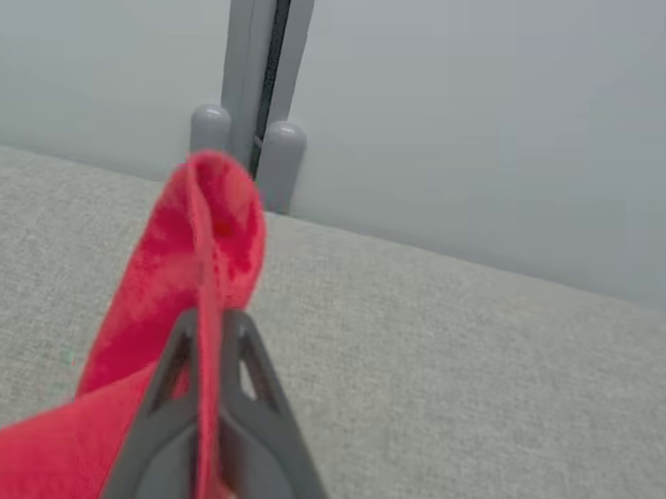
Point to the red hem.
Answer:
(204,233)

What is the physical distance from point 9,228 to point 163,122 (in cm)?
33.7

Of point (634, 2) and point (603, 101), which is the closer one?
point (634, 2)

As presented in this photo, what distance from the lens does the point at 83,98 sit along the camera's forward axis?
522 mm

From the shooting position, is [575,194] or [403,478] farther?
[575,194]

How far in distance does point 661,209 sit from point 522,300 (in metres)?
0.330

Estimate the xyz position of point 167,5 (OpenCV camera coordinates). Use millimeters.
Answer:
(-135, -201, 456)

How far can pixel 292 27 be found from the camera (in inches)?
18.17

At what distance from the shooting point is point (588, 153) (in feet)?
1.671

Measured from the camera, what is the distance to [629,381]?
245 millimetres

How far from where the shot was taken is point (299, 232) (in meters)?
0.271

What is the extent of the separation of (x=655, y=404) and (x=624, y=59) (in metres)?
0.302

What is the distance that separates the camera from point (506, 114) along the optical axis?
492 mm

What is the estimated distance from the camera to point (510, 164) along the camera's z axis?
52.5 cm

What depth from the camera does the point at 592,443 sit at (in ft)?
0.703

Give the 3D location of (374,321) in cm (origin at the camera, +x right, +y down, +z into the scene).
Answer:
(1.6, 2.9, 23.1)

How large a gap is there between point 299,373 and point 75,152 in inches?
18.72

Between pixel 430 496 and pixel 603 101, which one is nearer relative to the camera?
pixel 430 496
